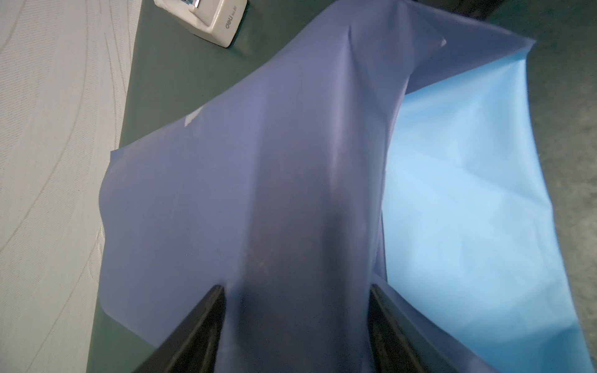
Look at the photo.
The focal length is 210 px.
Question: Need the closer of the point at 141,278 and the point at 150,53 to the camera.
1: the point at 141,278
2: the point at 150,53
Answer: 1: the point at 141,278

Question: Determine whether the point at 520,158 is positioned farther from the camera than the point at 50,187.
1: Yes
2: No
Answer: 2: No

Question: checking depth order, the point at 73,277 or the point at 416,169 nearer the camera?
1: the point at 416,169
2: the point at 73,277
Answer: 1: the point at 416,169

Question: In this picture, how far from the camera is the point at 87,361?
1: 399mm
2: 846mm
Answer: 1: 399mm

